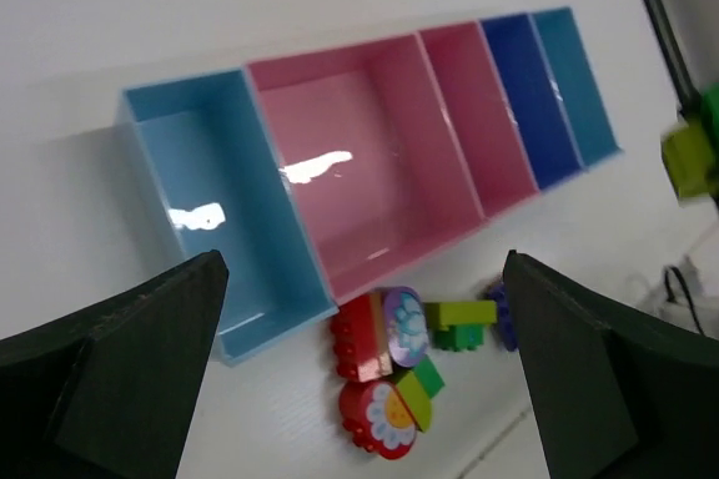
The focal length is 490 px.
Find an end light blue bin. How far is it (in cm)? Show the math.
Position in the image: (558, 30)
Endpoints: (551, 10), (601, 158)
Size in pixels = sqrt((601 - 551)^2 + (158 - 10)^2) = 156 px
Real size: about 16.7 cm
Distance from the camera = focal length * real size / size in pixels = 490 * 16.7 / 156 = 52.5 cm
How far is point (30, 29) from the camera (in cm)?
30.8
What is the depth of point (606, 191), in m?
0.61
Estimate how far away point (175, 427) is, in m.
0.12
